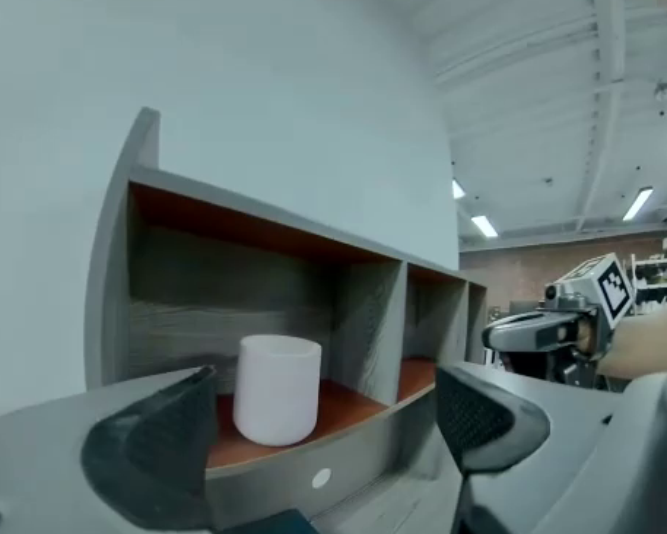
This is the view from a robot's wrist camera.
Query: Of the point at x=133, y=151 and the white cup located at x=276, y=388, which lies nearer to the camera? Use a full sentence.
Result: Of the point at x=133, y=151 and the white cup located at x=276, y=388, the camera is closer to the point at x=133, y=151.
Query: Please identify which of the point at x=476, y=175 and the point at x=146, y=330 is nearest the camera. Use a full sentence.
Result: When the point at x=476, y=175 and the point at x=146, y=330 are compared by distance to the camera, the closer is the point at x=146, y=330.
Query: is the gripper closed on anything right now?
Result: no, the jaws are open
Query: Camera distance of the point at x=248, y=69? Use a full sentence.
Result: The z-distance from the camera to the point at x=248, y=69 is 0.284 m.
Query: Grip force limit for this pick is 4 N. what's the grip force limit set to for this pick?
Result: The grip force limit is 4 N.
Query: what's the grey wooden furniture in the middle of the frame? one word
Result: shelf
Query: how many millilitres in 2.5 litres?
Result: 2500 ml
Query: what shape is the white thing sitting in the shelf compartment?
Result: roughly cylindrical
